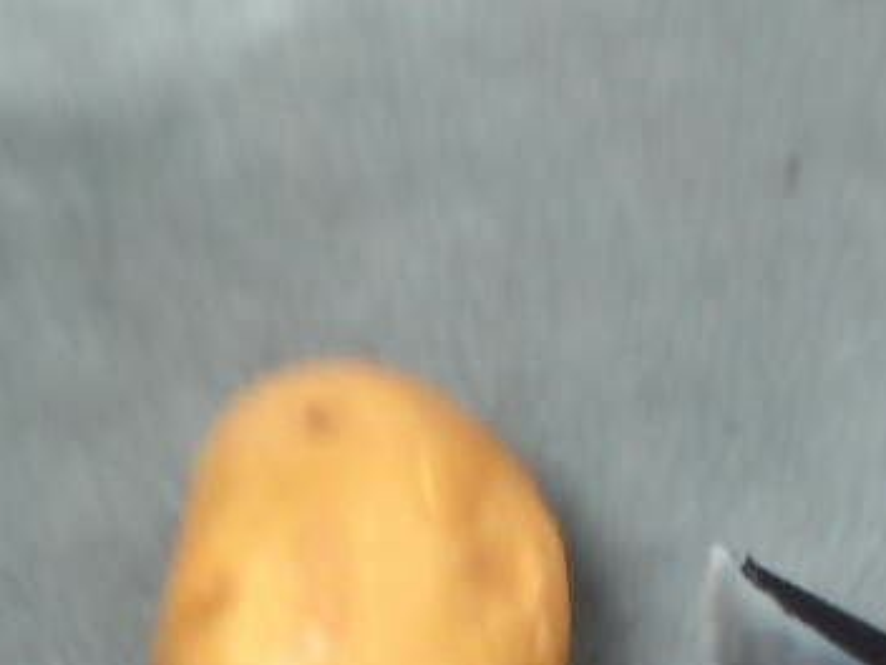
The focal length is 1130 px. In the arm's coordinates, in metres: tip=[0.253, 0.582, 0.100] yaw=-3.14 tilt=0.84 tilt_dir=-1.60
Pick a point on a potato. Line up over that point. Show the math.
Potato: pixel (361, 651)
Spot straight below the gripper: (331, 620)
Gap right in the image ≈ 0.004 m
Gap up in the image ≈ -0.004 m
Image right, in the arm's axes = (cos(yaw), sin(yaw)) = (cos(-3.14), sin(-3.14)) = (-1.000, -0.002)
Image up, in the arm's axes = (-sin(yaw), cos(yaw)) = (0.002, -1.000)
Move = gap right · image right + gap up · image up = 0.004 · (-1.000, -0.002) + (-0.004) · (0.002, -1.000) = (-0.004, 0.004) m
New position = tip + move = (0.253, 0.582) + (-0.004, 0.004) = (0.249, 0.586) m
Length of the move = √((-0.004)² + 0.004²) = 0.006 m
Lined up before the move (within 0.02 m)? 0.006 < 0.02, so yes
